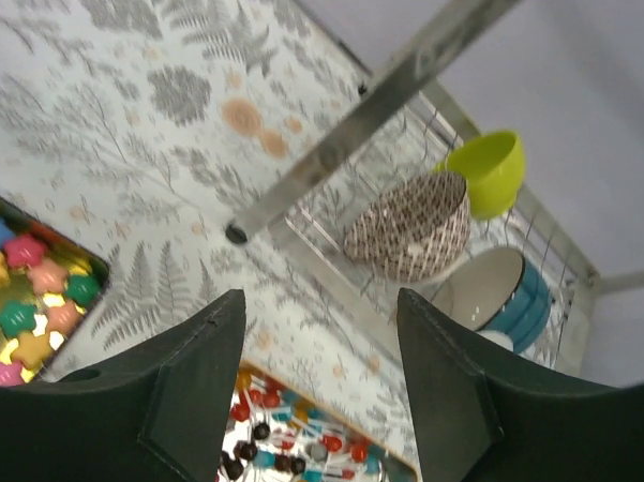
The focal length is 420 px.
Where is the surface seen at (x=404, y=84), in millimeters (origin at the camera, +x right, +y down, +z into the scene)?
(45, -86, 230)

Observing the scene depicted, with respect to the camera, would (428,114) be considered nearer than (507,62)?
No

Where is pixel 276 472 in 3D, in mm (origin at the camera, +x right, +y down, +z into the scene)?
(-34, 177, 318)

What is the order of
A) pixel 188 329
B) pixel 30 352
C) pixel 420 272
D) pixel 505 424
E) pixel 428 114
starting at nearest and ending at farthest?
1. pixel 505 424
2. pixel 188 329
3. pixel 30 352
4. pixel 420 272
5. pixel 428 114

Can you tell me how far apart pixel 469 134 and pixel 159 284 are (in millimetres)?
385

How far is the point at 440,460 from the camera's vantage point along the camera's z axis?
95mm

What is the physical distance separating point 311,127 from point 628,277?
0.426m

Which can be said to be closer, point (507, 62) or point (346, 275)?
point (346, 275)

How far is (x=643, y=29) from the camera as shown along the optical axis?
0.411 metres

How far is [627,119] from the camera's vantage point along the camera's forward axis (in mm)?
467

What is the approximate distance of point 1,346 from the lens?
25.4cm

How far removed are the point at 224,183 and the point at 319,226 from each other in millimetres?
102

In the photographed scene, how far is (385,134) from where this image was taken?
0.514 m

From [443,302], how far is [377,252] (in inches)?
5.35

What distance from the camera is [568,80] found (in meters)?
0.468

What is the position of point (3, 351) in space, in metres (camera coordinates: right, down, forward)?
(-0.193, 0.067, 0.253)

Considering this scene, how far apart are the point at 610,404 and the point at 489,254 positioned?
1.245ft

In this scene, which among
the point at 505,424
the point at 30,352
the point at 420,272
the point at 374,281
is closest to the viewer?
the point at 505,424

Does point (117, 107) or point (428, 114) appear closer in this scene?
point (117, 107)

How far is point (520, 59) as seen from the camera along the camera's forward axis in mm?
473

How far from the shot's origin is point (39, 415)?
0.046 m

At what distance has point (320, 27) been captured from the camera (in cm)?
52.5

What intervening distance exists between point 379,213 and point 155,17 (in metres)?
0.281
